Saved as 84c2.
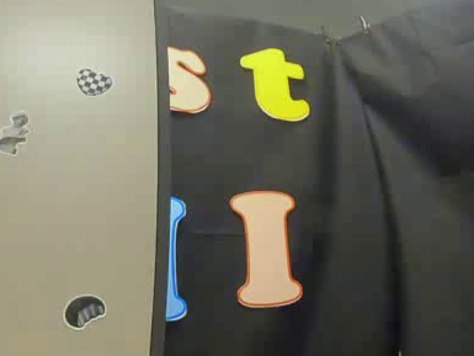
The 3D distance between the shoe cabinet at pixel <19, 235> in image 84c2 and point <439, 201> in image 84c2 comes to 0.820 metres.
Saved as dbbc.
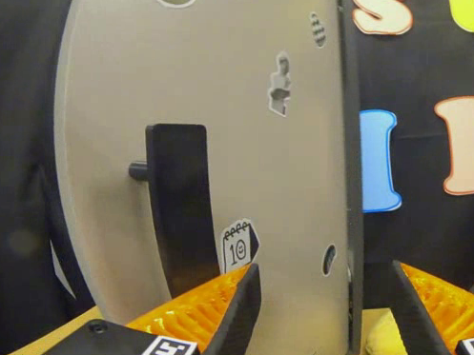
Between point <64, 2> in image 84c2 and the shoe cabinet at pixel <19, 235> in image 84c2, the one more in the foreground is the shoe cabinet at pixel <19, 235> in image 84c2.
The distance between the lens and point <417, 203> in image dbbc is 0.694 metres.
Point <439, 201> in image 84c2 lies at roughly 0.820 metres from the camera.
